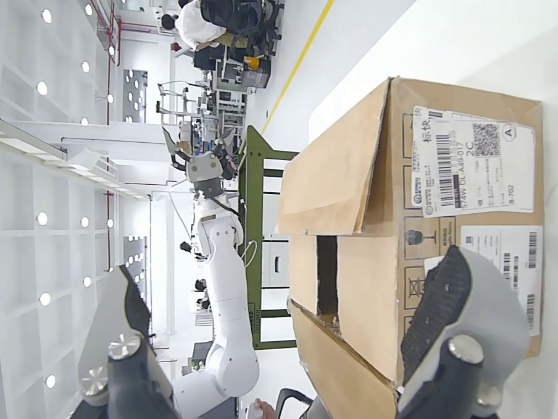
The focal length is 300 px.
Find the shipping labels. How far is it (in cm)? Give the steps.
Pixel: (469, 164)
Opposite edges: (472, 213), (474, 115)
Size in pixels = √((474 - 472)² + (213 - 115)²) = 98 px
Actual size ≈ 7.9 cm
Distance from the camera = focal length × actual size / size in pixels = 300 × 7.9 / 98 = 24.2 cm
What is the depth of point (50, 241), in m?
5.309
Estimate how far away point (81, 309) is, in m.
5.995
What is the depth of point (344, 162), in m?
0.269
